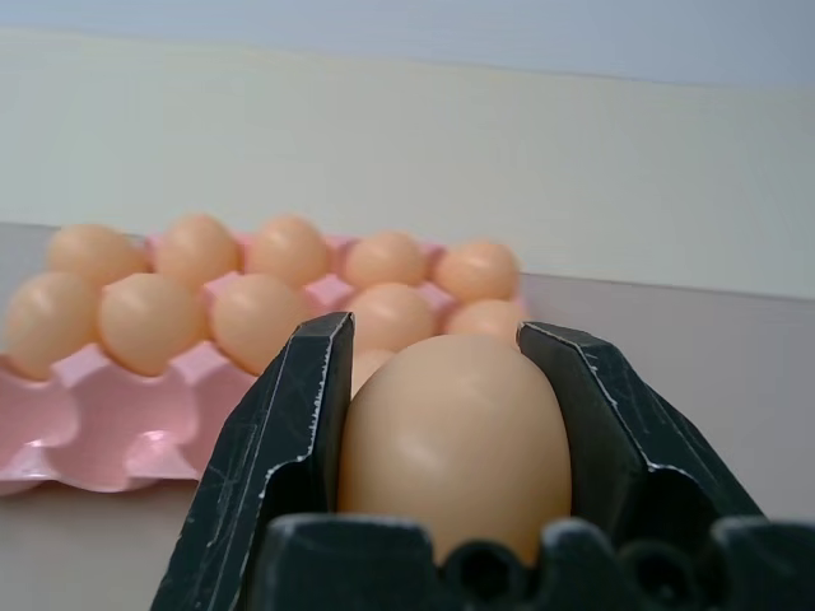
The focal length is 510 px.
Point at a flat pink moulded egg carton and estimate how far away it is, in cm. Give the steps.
Pixel: (75, 434)
Edges: (125, 369), (129, 489)
Size in pixels = √((129 - 125)² + (489 - 369)²) = 120 px
Physical size ≈ 4.4 cm
Depth = focal length · physical size / size in pixels = 510 · 4.4 / 120 = 18.7 cm
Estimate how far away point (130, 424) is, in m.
0.183
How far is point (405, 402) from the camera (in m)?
0.078
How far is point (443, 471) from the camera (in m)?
0.070
